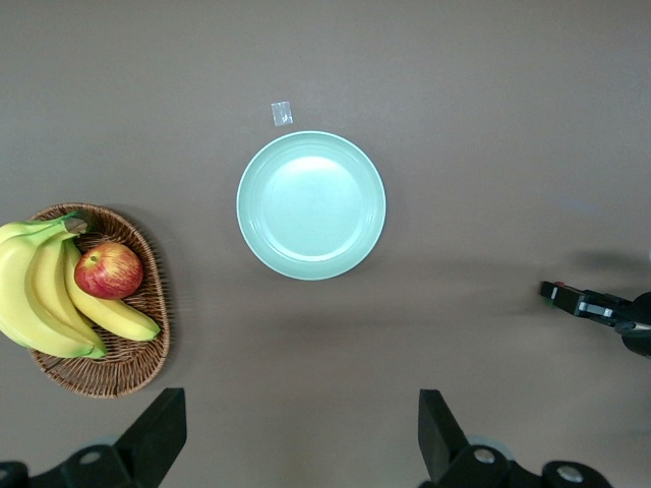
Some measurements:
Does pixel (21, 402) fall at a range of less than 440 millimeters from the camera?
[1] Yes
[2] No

2

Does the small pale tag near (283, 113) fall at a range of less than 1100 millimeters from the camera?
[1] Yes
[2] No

1

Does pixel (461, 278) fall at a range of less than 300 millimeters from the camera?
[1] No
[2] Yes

1

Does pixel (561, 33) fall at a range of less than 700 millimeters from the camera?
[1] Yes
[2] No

1

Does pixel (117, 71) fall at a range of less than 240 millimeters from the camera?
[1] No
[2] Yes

1

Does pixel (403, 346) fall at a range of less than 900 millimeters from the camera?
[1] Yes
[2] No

1

